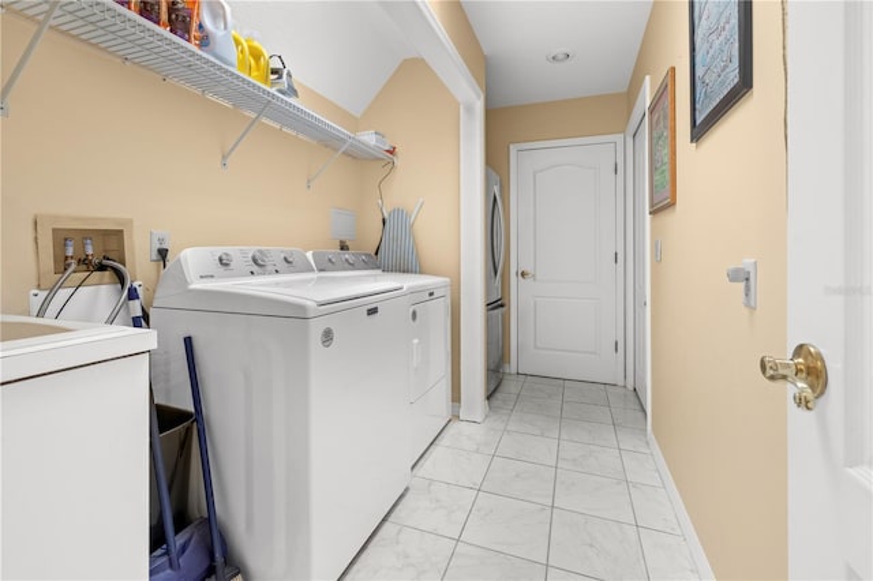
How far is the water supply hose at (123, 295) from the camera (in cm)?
135.5
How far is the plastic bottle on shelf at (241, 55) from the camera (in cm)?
161.1
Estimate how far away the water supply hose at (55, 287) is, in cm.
121.0
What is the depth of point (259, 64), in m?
1.688
